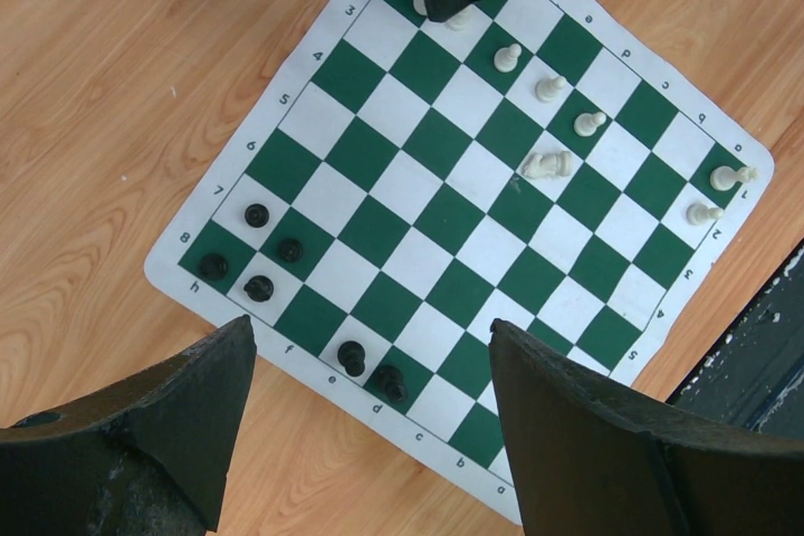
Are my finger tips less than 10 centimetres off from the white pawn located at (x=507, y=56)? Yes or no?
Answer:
no
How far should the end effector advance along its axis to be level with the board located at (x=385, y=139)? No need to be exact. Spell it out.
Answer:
twenty centimetres
